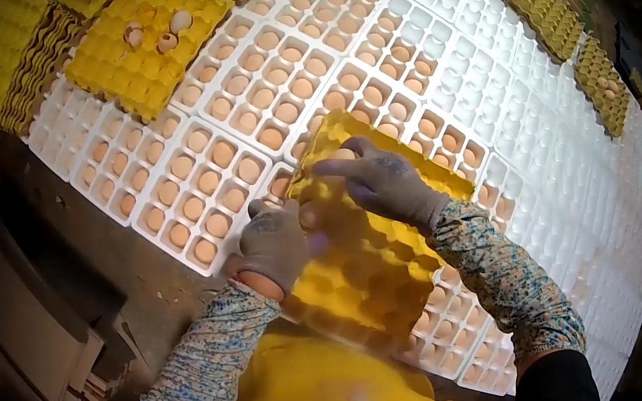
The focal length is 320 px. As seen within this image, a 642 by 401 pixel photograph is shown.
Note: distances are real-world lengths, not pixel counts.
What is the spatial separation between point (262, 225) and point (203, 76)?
39.6 centimetres

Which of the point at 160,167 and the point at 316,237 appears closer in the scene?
the point at 316,237

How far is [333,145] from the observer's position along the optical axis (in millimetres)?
482

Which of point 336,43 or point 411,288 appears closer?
point 411,288

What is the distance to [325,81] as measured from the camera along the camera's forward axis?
57.8 centimetres

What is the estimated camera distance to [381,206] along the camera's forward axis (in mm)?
368

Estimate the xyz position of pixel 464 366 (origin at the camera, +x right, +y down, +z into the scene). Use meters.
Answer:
(0.314, 0.370, 0.579)

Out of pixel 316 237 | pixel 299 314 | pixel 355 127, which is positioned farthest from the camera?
pixel 299 314

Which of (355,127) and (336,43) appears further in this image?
(336,43)

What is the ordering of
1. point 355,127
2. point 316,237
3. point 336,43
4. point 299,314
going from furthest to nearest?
point 336,43, point 299,314, point 355,127, point 316,237

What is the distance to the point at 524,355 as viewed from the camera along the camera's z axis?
260 millimetres

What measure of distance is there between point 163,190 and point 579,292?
1089 mm

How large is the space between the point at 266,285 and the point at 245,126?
353mm

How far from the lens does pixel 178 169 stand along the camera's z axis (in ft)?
1.820

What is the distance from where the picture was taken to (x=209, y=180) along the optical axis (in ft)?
1.865

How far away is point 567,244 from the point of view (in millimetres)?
645

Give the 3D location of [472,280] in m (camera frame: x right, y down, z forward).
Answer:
(0.182, 0.097, 0.342)

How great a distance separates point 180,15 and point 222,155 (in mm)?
303

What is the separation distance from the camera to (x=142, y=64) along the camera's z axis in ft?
1.666

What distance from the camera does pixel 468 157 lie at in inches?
24.74

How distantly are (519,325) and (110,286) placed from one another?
1.605 m

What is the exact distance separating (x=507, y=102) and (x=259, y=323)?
71.2 cm

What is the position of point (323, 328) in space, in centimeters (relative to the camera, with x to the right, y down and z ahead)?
(0.3, 23.8, 55.3)
